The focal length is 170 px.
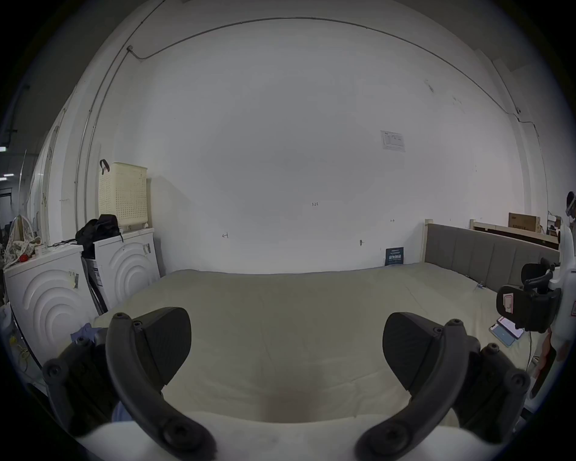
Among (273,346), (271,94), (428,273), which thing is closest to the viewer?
(273,346)

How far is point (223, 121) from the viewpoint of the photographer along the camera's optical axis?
1.066 m

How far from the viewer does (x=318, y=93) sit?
1.034 metres

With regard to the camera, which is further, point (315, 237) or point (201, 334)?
point (315, 237)

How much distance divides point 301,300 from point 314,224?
1.823 feet

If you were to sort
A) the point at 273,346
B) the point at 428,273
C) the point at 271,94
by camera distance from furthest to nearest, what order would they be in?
the point at 271,94 > the point at 428,273 > the point at 273,346

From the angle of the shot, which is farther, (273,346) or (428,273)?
(428,273)

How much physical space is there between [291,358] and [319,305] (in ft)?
1.072

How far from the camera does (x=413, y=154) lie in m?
1.084

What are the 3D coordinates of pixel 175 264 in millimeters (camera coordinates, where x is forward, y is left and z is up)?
(1213, 929, -283)

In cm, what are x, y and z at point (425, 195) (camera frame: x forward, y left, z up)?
(112.3, -115.5, 30.0)

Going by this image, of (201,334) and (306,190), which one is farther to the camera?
(306,190)

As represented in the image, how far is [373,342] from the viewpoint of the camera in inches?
17.08

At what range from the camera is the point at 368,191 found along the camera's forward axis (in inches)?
44.60

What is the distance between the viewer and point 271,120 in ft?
3.506

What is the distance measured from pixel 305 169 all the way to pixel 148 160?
137.2 cm

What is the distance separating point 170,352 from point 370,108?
1.599 meters

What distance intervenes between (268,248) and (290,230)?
0.643 feet

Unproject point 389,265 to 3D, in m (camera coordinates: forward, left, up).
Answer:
(1.120, -0.758, -0.262)

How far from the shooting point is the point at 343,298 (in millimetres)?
755

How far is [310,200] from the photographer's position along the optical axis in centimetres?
114.4

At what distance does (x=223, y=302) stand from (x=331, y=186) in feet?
3.182

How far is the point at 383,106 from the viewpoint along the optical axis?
1.037 metres
